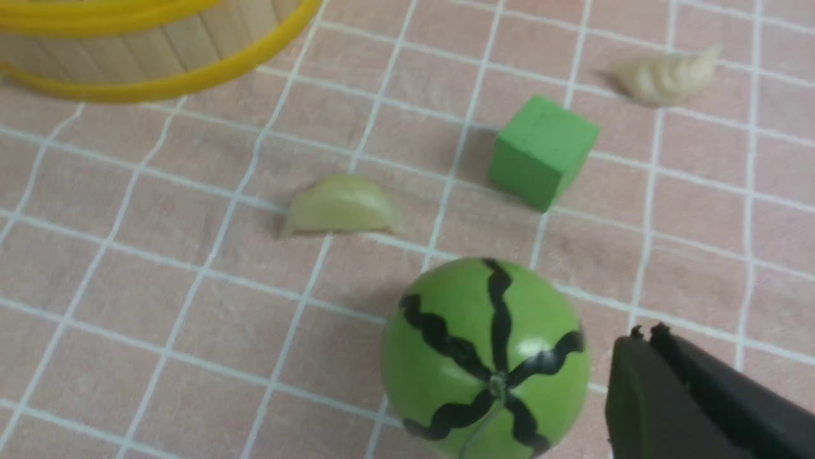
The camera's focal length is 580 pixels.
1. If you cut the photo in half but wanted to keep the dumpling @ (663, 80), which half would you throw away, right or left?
left
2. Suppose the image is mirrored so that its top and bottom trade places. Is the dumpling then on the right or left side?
right
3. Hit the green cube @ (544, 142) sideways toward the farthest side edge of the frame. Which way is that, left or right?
left
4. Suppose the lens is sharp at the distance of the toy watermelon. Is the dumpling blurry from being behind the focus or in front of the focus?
behind the focus
